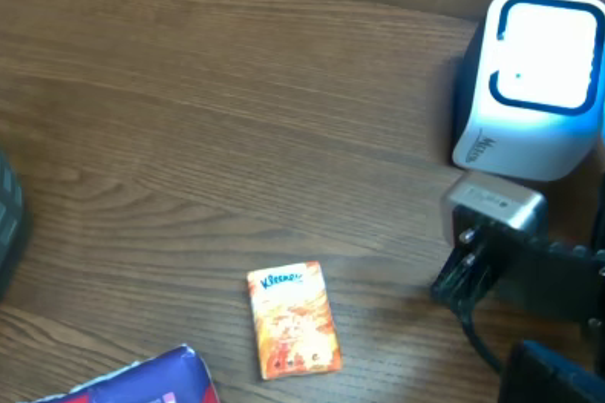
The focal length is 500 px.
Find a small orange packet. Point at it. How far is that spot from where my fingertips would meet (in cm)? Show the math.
Where the fingertips would meet: at (226, 370), depth ~ 9.5 cm
Small orange packet: at (288, 301), depth ~ 34.3 cm
Ahead = object depth - fingertip depth = 34.3 - 9.5 = 24.8 cm
Right of the fingertips ~ 4.0 cm
Down from the fingertips ~ 4.0 cm
Straight-line distance = sqrt(ahead**2 + right**2 + down**2) = sqrt(24.8**2 + 4.0**2 + 4.0**2) = 25.4 cm
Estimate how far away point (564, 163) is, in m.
0.37
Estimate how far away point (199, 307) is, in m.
0.38
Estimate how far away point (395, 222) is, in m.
0.39
